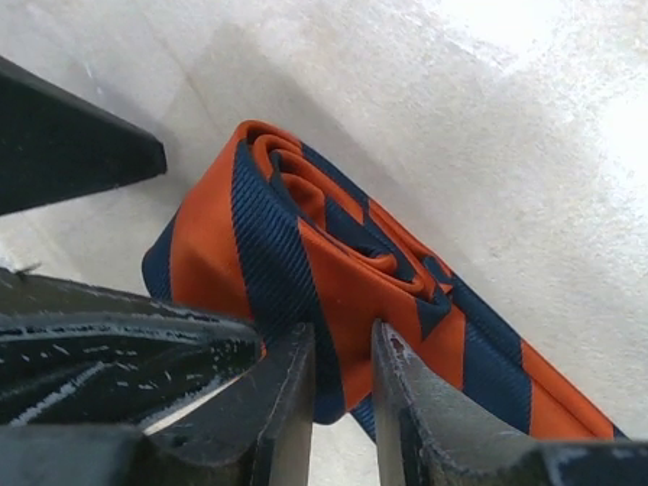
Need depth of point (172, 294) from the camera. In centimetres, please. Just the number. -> 15.2
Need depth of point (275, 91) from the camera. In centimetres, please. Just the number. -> 18.2
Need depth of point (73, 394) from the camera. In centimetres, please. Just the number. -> 10.3
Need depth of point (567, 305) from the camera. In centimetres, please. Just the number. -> 15.7
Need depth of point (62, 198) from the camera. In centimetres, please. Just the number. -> 17.5
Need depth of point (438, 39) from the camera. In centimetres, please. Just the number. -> 16.2
